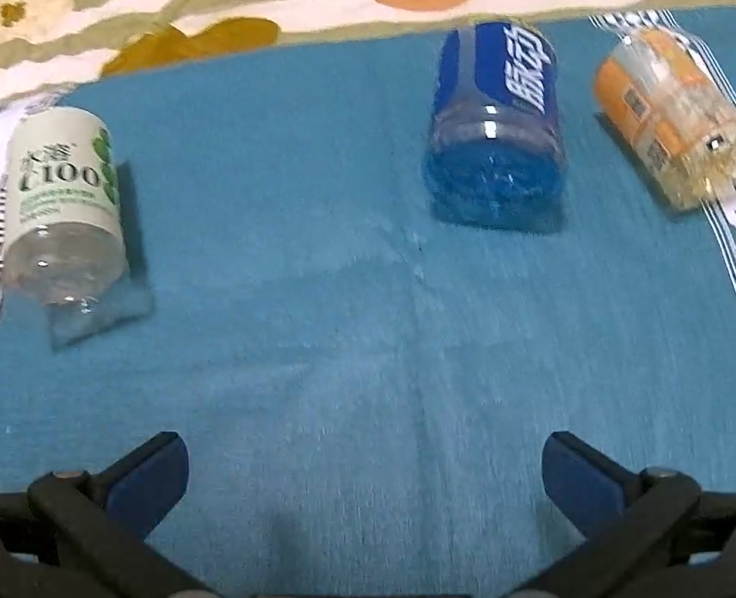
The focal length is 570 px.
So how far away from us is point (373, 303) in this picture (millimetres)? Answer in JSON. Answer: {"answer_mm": 260}
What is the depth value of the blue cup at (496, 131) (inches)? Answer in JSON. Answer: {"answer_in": 8.9}
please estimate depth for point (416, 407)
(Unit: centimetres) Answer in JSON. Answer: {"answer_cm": 23.8}
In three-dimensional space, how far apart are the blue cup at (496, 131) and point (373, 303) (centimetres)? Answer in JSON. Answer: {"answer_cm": 9.3}
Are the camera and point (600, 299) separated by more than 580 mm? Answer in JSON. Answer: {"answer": false}
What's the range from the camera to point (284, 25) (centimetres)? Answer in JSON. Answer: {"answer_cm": 63.7}
